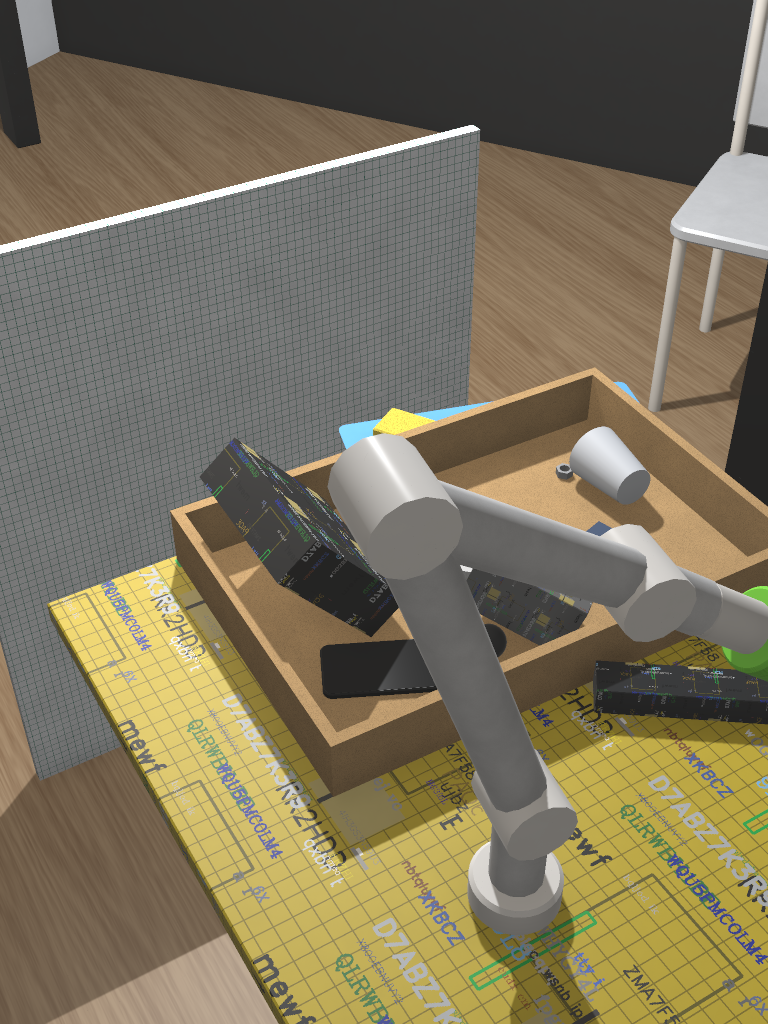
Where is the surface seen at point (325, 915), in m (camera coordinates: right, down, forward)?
(-0.053, 0.363, 1.176)

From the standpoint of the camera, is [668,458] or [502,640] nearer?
[502,640]

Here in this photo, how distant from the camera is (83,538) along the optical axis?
1918 mm

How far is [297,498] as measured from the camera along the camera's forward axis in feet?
4.69

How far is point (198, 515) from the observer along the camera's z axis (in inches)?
59.28

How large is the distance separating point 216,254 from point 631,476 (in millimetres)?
636

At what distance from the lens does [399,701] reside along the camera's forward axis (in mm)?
1368

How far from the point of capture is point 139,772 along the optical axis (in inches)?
52.05

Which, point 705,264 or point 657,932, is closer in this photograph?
point 657,932

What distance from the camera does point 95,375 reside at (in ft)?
5.81

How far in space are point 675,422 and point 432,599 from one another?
2.16 m

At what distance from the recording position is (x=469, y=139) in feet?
6.16

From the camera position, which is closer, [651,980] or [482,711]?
[482,711]

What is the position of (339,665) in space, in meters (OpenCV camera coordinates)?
(-0.048, 0.164, 1.397)

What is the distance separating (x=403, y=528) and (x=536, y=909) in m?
0.49

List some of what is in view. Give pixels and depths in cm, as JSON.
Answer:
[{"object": "phone", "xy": [374, 669], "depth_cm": 139.2}, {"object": "box", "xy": [299, 538], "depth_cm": 132.6}]

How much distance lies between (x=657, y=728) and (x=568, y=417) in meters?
0.52

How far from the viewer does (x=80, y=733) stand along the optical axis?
2143 mm
